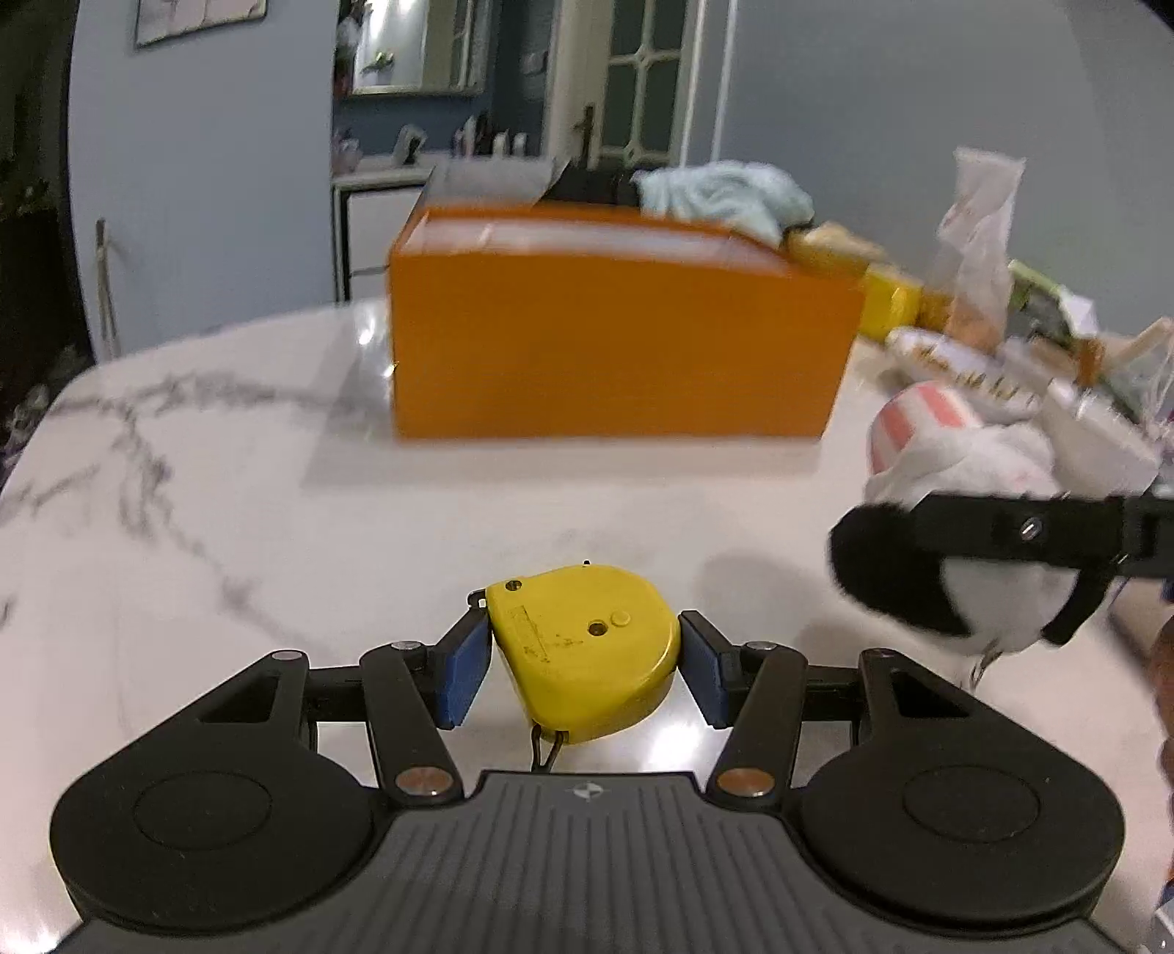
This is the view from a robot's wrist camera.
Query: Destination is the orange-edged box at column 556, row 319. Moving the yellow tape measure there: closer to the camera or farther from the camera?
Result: farther
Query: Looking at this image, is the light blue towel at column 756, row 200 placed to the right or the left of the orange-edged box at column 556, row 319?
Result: right
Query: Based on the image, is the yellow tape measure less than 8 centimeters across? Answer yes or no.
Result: Yes
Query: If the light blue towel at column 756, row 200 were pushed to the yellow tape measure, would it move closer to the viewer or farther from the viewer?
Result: closer
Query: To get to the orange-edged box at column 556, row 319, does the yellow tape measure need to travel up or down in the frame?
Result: up
